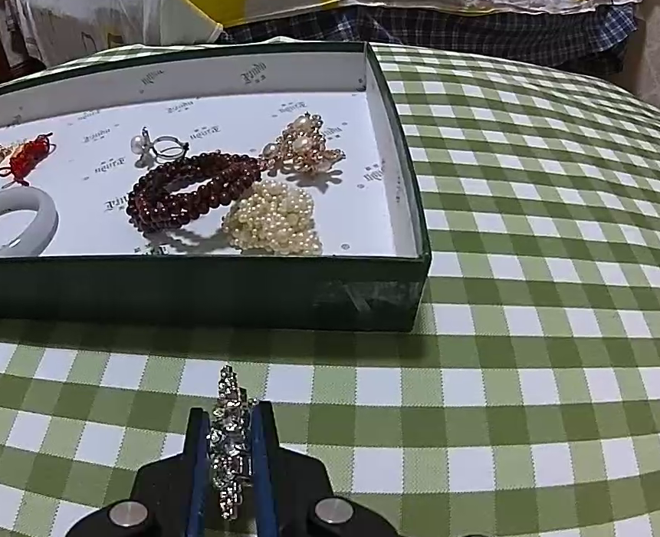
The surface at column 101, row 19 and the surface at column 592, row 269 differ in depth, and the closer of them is the surface at column 592, row 269.
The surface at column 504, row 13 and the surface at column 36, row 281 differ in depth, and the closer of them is the surface at column 36, row 281.
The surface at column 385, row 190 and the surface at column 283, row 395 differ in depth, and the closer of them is the surface at column 283, row 395.
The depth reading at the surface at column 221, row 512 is 115 millimetres.
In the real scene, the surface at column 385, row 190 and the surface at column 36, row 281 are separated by 157 millimetres, point to point.
